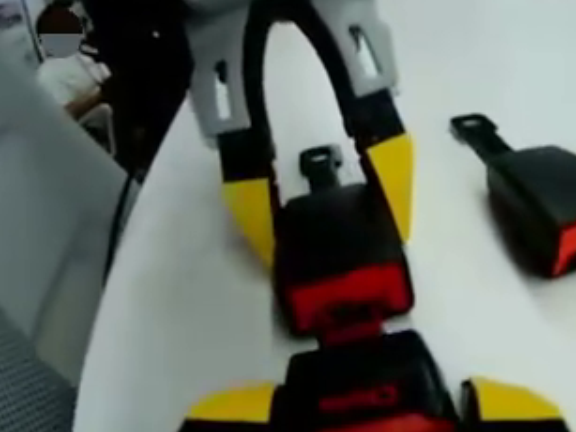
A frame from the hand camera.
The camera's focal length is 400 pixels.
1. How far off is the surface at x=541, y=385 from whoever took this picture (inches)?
Approximately 4 in.
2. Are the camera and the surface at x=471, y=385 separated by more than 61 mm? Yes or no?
Yes
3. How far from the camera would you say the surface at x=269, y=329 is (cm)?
Somewhere near 16 cm.
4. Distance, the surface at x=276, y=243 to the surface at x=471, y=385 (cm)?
That's roughly 10 cm.
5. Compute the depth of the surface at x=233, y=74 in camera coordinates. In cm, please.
Depth: 17 cm.
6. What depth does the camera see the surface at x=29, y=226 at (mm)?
About 209 mm.
